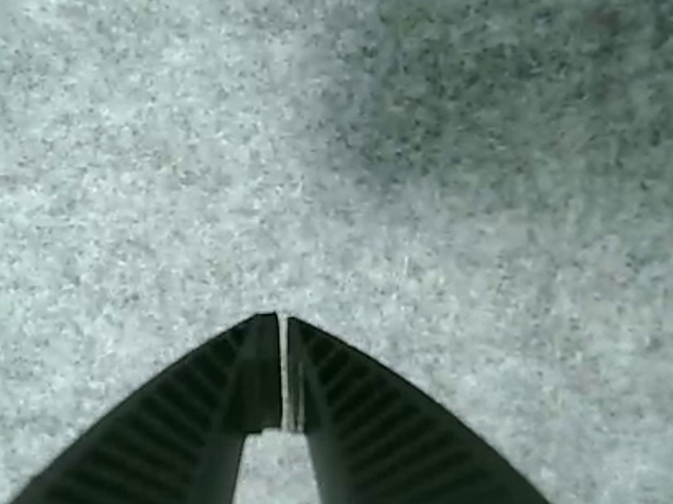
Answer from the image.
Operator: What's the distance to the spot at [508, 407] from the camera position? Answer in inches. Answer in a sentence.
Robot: In this image, the depth of the spot at [508, 407] is roughly 6.5 in.
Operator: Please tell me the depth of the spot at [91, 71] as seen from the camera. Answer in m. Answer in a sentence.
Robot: Seen from the camera, the spot at [91, 71] lies at a depth of 0.128 m.
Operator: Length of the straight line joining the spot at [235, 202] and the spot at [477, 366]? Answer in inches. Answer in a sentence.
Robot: A straight line from the spot at [235, 202] to the spot at [477, 366] would be 2.4 in long.
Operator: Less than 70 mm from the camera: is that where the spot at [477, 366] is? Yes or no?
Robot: no
